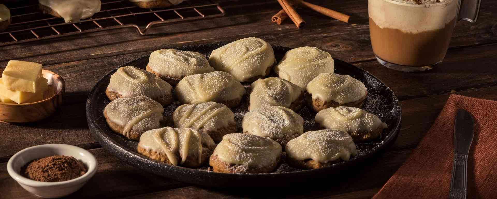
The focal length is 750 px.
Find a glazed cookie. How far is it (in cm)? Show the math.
Position in the image: (176, 146)
Edges: (138, 143), (213, 149)
Size in the image = sqrt((213 - 138)^2 + (149 - 143)^2) = 75 px
True size ≈ 6.7 cm
Distance = focal length * true size / size in the image = 750 * 6.7 / 75 = 67.0 cm
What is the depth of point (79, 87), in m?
0.86
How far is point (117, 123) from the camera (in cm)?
70.9
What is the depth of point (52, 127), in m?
0.77
